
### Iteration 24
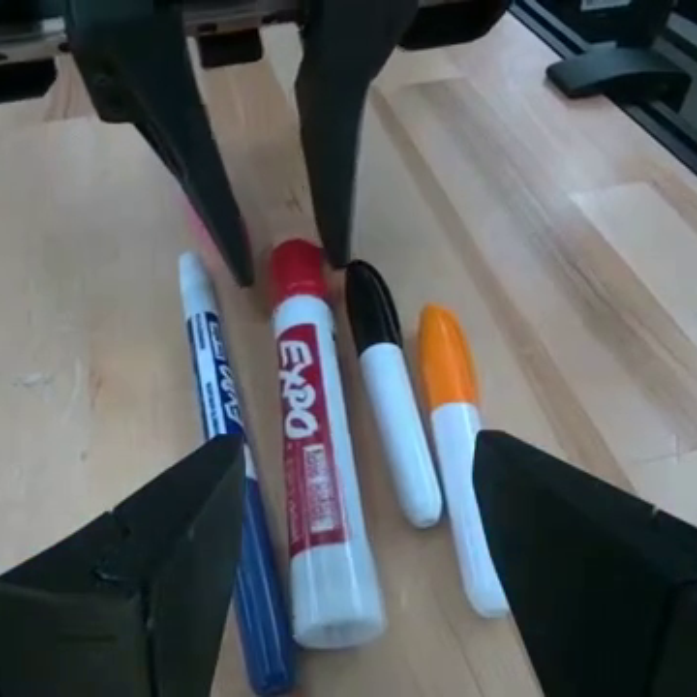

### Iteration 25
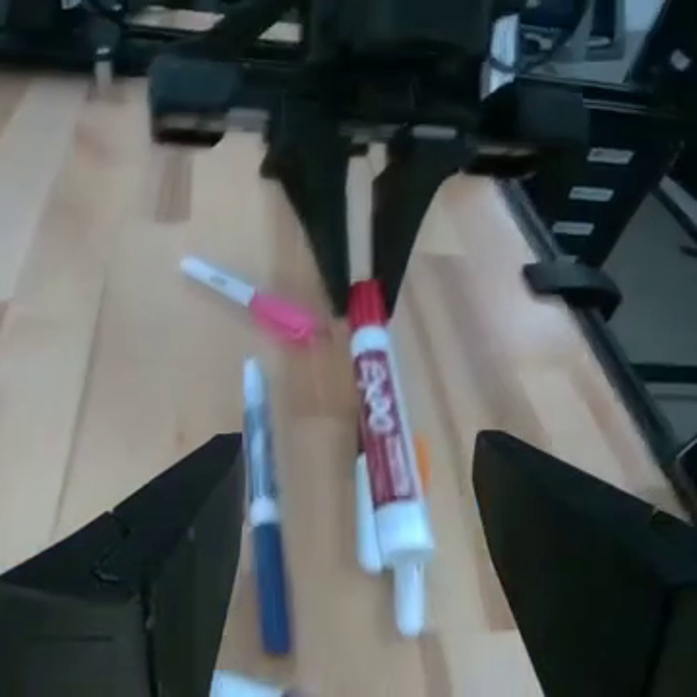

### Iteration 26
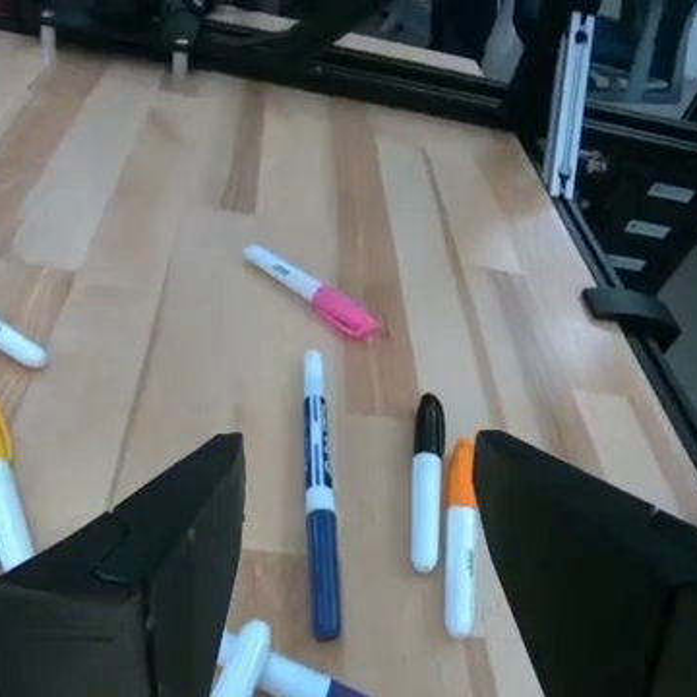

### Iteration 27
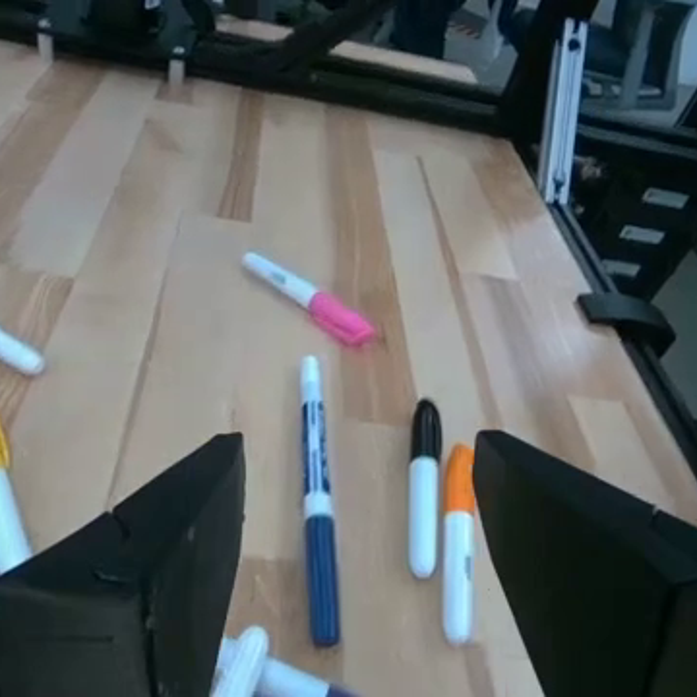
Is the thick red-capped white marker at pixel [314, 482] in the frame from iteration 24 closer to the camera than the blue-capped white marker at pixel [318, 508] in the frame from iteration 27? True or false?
true

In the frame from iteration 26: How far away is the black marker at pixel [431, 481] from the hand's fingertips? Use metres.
0.157 m

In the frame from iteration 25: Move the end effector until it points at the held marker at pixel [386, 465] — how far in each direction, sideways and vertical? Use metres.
right: 0.016 m, down: 0.053 m

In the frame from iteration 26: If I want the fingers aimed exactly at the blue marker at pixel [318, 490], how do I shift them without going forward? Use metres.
left: 0.007 m, down: 0.078 m

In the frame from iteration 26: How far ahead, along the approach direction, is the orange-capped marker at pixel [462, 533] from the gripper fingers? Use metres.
0.108 m

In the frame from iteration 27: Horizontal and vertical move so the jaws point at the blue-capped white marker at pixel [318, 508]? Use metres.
left: 0.007 m, down: 0.082 m

